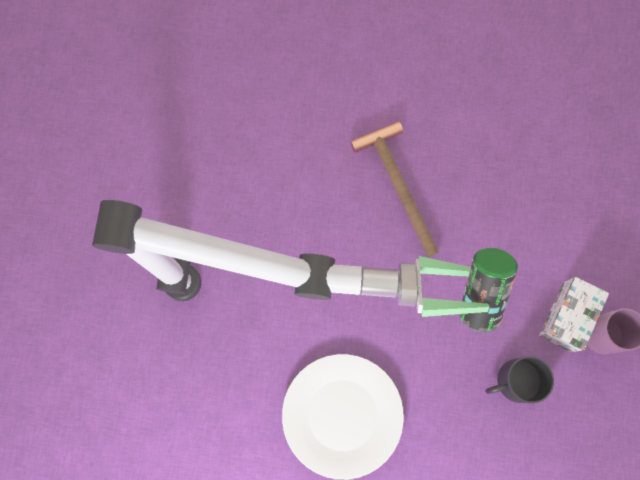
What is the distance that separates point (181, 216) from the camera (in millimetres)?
1452

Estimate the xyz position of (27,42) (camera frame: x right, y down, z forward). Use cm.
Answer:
(-64.2, -43.4, 154.1)

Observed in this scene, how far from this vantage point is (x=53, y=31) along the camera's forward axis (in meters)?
1.546

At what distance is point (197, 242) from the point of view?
0.975 metres

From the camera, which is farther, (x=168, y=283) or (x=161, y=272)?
(x=168, y=283)

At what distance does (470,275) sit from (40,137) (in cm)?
97.1

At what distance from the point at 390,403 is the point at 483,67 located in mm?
742

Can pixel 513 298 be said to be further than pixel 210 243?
Yes

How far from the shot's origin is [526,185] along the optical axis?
1461mm

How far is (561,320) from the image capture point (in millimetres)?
1325

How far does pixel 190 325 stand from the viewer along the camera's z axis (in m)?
1.402

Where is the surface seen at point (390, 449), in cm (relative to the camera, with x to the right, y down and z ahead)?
(13.3, 39.6, 132.7)

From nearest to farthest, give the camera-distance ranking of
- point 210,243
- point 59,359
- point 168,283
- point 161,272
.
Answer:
point 210,243 < point 161,272 < point 168,283 < point 59,359

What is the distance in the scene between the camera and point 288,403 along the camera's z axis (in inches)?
53.07

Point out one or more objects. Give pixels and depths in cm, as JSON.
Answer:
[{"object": "hammer", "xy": [397, 179], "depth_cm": 143.9}, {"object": "mug", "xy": [524, 380], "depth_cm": 137.0}]

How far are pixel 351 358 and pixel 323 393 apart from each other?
0.088m

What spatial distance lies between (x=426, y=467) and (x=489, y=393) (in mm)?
187

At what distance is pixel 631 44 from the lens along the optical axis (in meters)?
1.529
